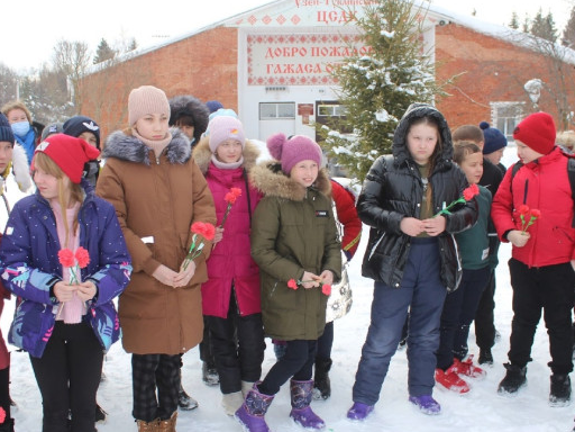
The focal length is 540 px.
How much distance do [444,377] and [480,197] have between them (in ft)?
4.99

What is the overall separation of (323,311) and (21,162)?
270 cm

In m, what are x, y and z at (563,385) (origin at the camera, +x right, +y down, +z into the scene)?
(2.08, 1.28, 4.12)

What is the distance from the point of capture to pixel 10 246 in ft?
8.90

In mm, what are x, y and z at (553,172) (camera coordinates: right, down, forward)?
(2021, -330, 4147)

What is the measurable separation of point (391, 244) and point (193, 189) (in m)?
1.47

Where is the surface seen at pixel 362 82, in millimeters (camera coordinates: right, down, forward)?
(1254, -2243, 9085)

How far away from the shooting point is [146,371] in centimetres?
329

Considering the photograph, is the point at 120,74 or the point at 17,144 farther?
the point at 120,74

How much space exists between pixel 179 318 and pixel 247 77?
18163mm

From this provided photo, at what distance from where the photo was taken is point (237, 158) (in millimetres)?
3792

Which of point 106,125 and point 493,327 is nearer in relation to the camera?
point 493,327

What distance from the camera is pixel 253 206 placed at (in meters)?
3.77

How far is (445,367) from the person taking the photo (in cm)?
444

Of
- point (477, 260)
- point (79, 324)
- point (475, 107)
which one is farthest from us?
point (475, 107)

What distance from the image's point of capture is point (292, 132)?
69.0ft

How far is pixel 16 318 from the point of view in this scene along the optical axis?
9.03ft

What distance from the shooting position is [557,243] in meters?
4.05

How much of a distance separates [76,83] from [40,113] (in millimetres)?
30993

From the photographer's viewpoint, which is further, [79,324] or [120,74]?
[120,74]

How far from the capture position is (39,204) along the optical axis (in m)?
2.82

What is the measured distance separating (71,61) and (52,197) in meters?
22.3

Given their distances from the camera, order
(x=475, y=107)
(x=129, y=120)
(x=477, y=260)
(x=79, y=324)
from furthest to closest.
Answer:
(x=475, y=107) > (x=477, y=260) > (x=129, y=120) > (x=79, y=324)
